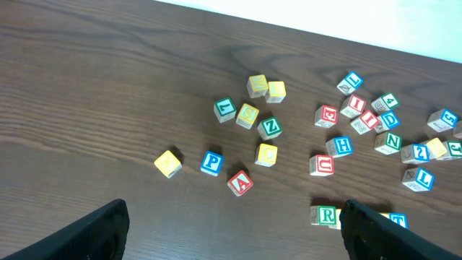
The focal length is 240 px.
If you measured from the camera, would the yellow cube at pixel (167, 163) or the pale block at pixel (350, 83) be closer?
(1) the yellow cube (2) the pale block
1
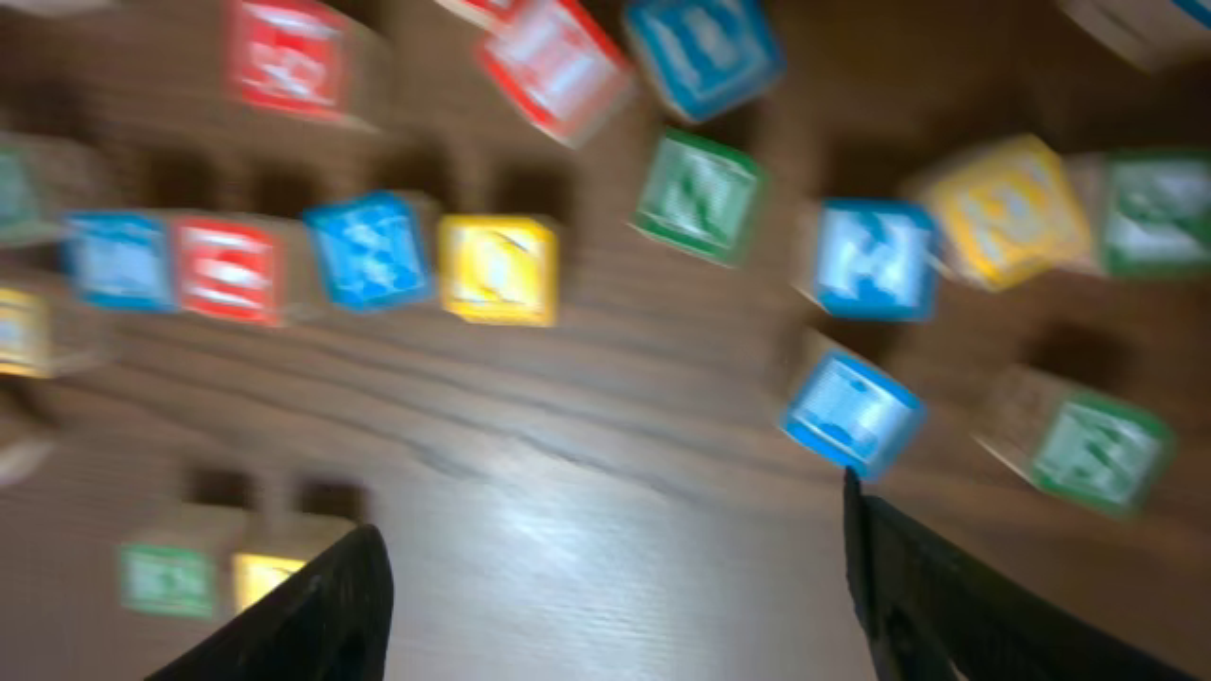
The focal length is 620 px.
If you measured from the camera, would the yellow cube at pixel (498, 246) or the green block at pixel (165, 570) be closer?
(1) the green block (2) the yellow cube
2
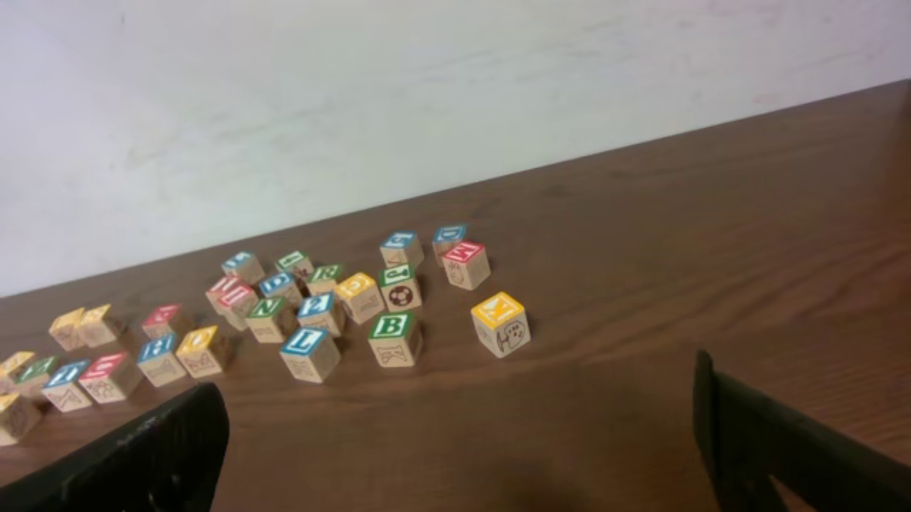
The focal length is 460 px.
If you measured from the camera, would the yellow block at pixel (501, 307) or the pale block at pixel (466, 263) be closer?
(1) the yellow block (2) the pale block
1
